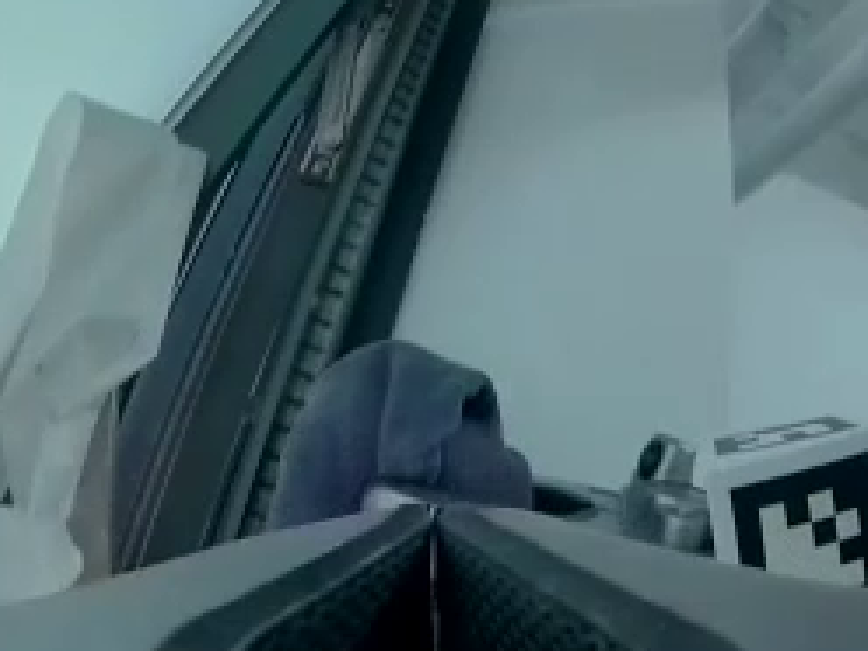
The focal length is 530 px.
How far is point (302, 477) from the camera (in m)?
0.205
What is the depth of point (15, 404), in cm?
20.4
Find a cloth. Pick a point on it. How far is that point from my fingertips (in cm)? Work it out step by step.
Where the fingertips would meet: pixel (462, 493), depth ≈ 11.0 cm
Cloth: pixel (393, 432), depth ≈ 20.2 cm
Ahead = object depth - fingertip depth = 20.2 - 11.0 = 9.2 cm
Right of the fingertips ≈ -2.1 cm
Down from the fingertips ≈ 1.9 cm
Total distance = √(ahead² + right² + down²) = √(9.2² + (-2.1)² + 1.9²) = 9.6 cm
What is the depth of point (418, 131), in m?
0.371
